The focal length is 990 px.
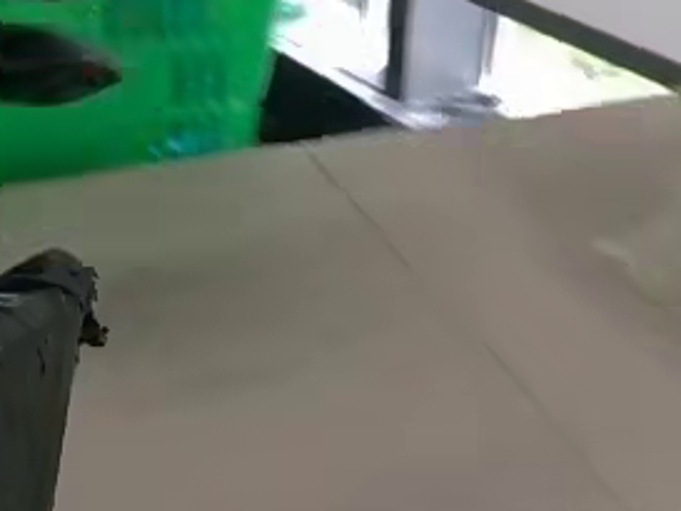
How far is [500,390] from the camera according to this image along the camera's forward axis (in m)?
0.387

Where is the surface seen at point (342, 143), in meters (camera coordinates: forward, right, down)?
(0.586, 0.001, -0.067)

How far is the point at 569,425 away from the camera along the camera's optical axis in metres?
0.369

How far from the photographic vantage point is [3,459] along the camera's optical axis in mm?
78

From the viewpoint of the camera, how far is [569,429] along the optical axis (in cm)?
36.7

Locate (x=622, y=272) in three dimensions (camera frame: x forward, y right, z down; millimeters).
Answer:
(463, 131, 8)

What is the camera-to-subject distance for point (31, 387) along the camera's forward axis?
84 millimetres

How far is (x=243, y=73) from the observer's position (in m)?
0.576

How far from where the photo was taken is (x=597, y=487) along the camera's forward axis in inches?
13.42

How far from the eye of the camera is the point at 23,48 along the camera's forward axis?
329 millimetres

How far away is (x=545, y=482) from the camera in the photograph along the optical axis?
1.123 ft
